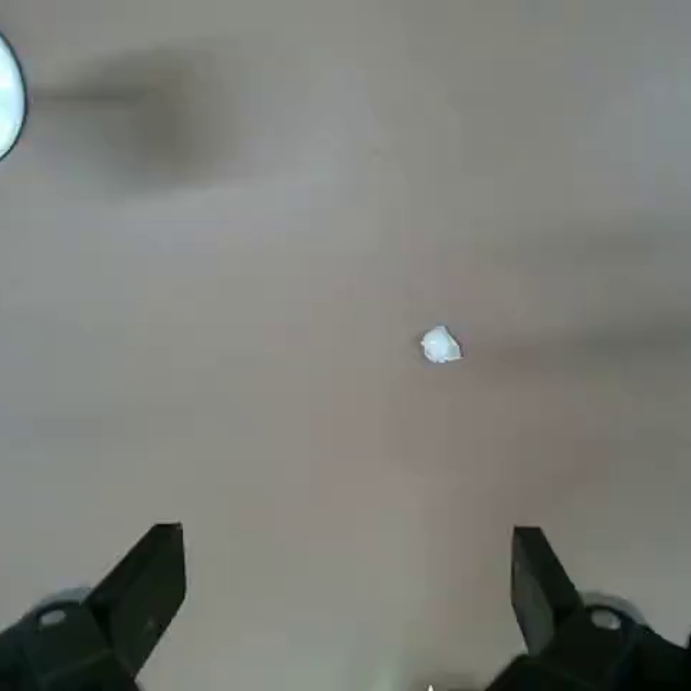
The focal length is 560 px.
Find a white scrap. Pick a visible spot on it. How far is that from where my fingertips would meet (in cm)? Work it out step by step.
Where the fingertips would meet: at (351, 534), depth ≈ 15.6 cm
White scrap: at (442, 347), depth ≈ 52.0 cm
Forward = object depth − fingertip depth = 52.0 − 15.6 = 36.4 cm
Right of the fingertips ≈ 6.5 cm
Down from the fingertips ≈ -5.6 cm
Distance = √(forward² + right² + down²) = √(36.4² + 6.5² + (-5.6)²) = 37.4 cm
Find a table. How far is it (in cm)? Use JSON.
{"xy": [608, 216], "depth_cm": 48.1}
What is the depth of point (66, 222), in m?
0.53
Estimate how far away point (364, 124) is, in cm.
48.0
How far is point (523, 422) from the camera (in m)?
0.54
